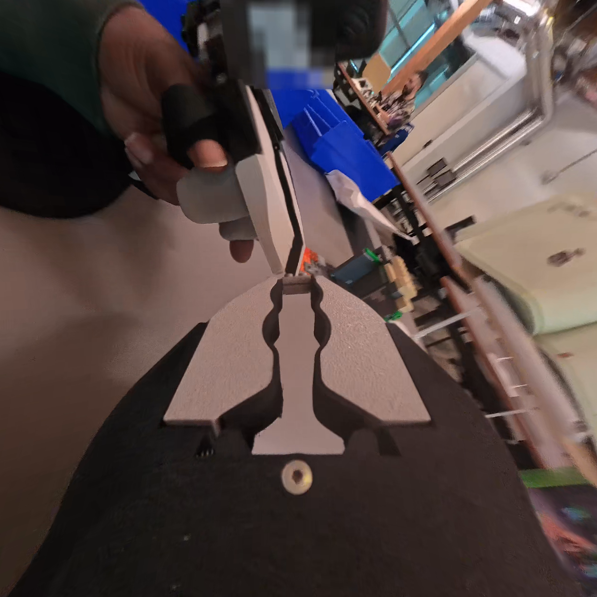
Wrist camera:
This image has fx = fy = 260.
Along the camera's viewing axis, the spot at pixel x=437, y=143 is 448.1 cm out.
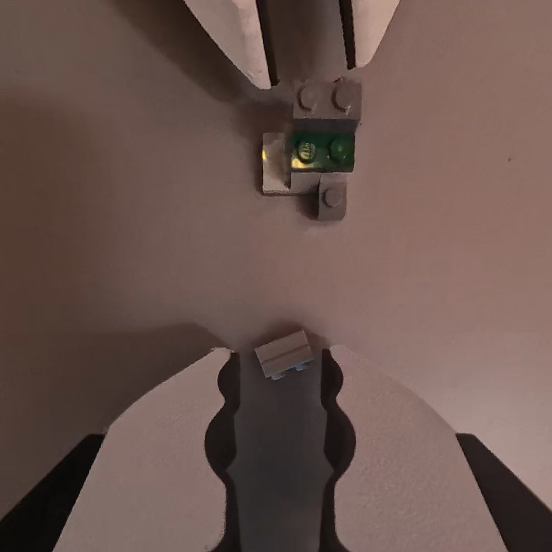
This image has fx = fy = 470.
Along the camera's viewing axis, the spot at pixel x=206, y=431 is 9.0 cm out.
